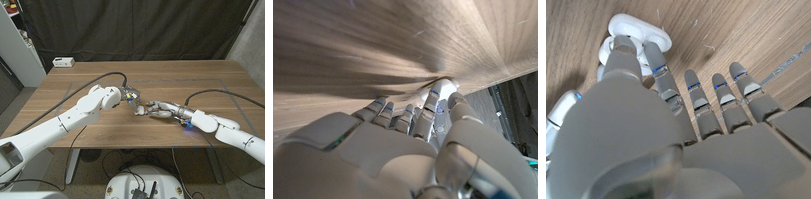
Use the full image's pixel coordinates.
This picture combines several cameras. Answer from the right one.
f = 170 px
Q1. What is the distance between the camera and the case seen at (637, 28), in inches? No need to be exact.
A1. 6

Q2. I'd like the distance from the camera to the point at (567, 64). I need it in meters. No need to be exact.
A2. 0.17

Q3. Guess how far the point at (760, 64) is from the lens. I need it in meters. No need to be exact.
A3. 0.27

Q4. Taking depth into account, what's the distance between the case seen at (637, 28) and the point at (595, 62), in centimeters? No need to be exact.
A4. 7

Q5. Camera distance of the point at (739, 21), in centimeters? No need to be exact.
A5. 19

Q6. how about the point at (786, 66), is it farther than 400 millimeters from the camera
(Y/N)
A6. N

